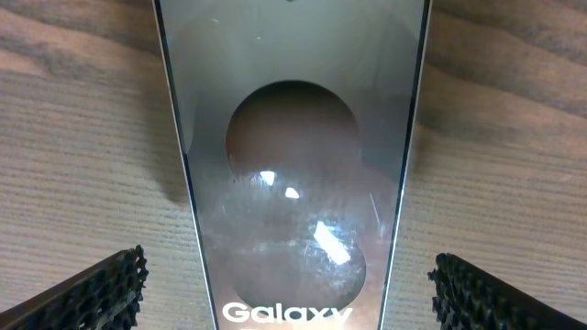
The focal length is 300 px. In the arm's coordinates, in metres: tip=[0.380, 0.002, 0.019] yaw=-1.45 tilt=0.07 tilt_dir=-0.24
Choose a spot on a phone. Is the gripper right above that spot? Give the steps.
Phone: pixel (294, 71)
Spot straight below the gripper: (292, 233)
Error right in the picture ≈ 0.000 m
Error up in the picture ≈ 0.059 m
Picture right, in the arm's axes = (cos(yaw), sin(yaw)) = (cos(-1.45), sin(-1.45)) = (0.121, -0.993)
Picture up, in the arm's axes = (-sin(yaw), cos(yaw)) = (0.993, 0.121)
Move = error right × picture right + error up × picture up = 0.000 × (0.121, -0.993) + 0.059 × (0.993, 0.121) = (0.059, 0.007) m
New position = tip + move = (0.380, 0.002) + (0.059, 0.007) = (0.439, 0.009) m
Length of the move = √(0.059² + 0.007²) = 0.059 m
Lined up (within 0.02 m)? 0.059 ≥ 0.02, so no
